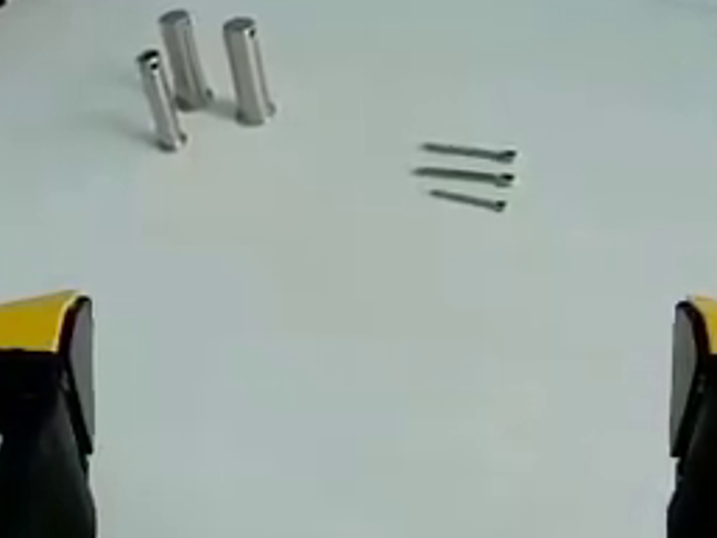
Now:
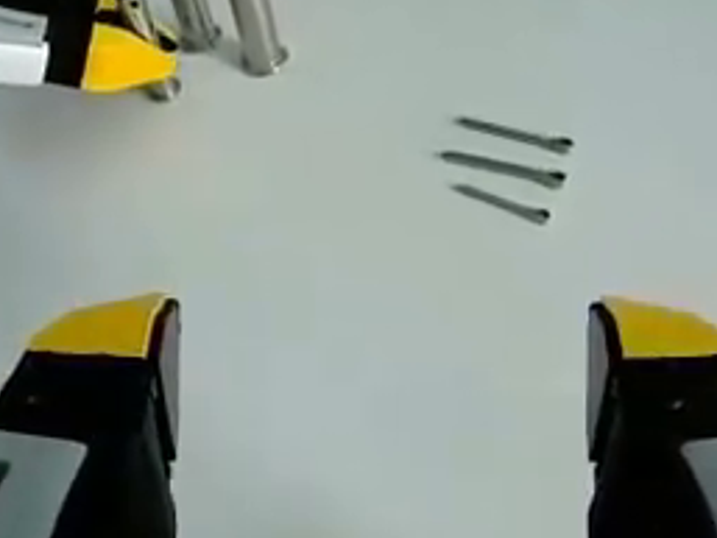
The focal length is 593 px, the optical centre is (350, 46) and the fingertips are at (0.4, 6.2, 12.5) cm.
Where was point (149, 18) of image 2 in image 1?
[163, 79]
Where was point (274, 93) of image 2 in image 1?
[268, 139]
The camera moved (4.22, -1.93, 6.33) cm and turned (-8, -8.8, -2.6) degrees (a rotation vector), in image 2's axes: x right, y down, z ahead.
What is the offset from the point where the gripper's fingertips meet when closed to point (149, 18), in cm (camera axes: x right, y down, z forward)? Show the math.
In image 1: (163, 79)
Lens distortion: small
With the camera's turn undone = (163, 79) rotated by (8, 8.8, 2.6) degrees = (260, -10)
Disparity in x = 260 - 149 = 111 px
Pixels from centre = 260 - 350 = -90 px
Depth = (focal length * move right - pixels from centre * move ahead) / disparity = (593 * 4.22 - (-90) * 6.33) / 111 = (2502.46 - (-569.7)) / 111 = 3072.16 / 111 = 27.7 cm
Right of the camera: about -9.8 cm
Down from the camera: about -1.4 cm
Offset = (right, down, depth) - fingertips = (-9.8, -1.4, 27.7) - (0.4, 6.2, 12.5) = (-10.2, -7.6, 15.2) cm
Between the fingers? no
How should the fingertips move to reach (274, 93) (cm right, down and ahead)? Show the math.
In image 1: (268, 139)
Lens distortion: small
With the camera's turn undone = (268, 139) rotated by (8, 8.8, 2.6) degrees = (358, 53)
Disparity in x = 358 - 274 = 84 px
Pixels from centre = 358 - 350 = 8 px
Depth = (focal length * move right - pixels from centre * move ahead) / disparity = (593 * 4.22 - 8 * 6.33) / 84 = (2502.46 - 50.64) / 84 = 2451.82 / 84 = 29.2 cm
Right of the camera = (x - centre x) * depth / focal length = (274 - 350) * 29.2 / 593 = -3.7 cm
Down from the camera = (y - centre y) * depth / focal length = (93 - 46) * 29.2 / 593 = 2.3 cm
Offset = (right, down, depth) - fingertips = (-3.7, 2.3, 29.2) - (0.4, 6.2, 12.5) = (-4.1, -3.9, 16.7) cm
Between the fingers? no
